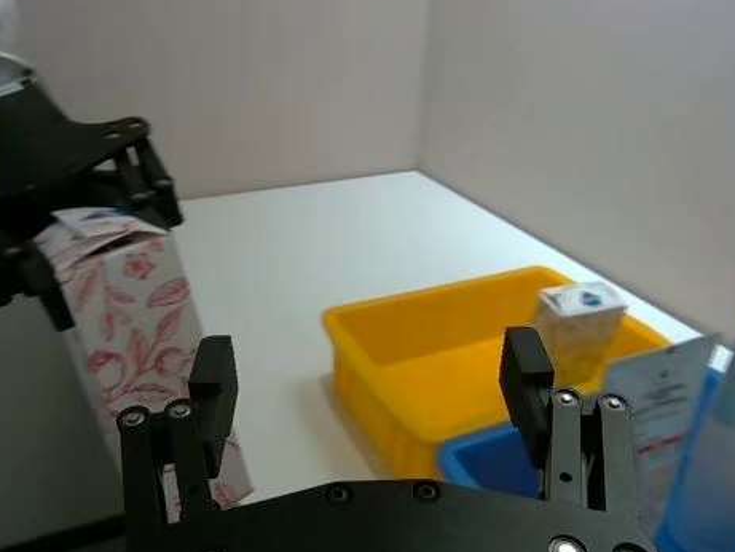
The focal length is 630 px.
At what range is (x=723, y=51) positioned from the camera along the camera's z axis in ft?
1.72

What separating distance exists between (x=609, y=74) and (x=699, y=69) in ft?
0.33

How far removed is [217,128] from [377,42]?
0.881 ft

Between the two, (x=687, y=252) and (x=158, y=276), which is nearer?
(x=158, y=276)

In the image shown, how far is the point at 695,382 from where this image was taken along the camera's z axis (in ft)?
1.00

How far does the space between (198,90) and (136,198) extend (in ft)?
2.22

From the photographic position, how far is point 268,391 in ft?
1.78

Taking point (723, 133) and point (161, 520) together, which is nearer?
point (161, 520)

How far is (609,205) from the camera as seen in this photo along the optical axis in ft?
2.23

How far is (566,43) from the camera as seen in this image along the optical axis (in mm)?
678

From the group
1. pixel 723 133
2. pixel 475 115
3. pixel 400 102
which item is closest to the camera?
pixel 723 133

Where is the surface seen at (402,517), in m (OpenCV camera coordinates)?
(0.006, 0.044, 0.114)

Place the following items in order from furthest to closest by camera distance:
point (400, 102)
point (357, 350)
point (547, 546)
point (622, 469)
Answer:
point (400, 102) → point (357, 350) → point (622, 469) → point (547, 546)

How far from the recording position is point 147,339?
0.660 feet

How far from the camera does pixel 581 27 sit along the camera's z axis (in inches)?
25.77

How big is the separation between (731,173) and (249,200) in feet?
2.04

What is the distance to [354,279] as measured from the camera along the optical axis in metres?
0.72

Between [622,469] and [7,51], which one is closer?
[622,469]

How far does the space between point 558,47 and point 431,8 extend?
0.28 m

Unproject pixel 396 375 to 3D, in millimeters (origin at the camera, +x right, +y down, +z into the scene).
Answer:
(24, 86, 543)

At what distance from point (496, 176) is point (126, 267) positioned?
716 millimetres

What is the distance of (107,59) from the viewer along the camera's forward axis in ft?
2.63

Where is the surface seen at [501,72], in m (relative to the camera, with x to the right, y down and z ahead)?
(0.167, -0.254, 0.789)
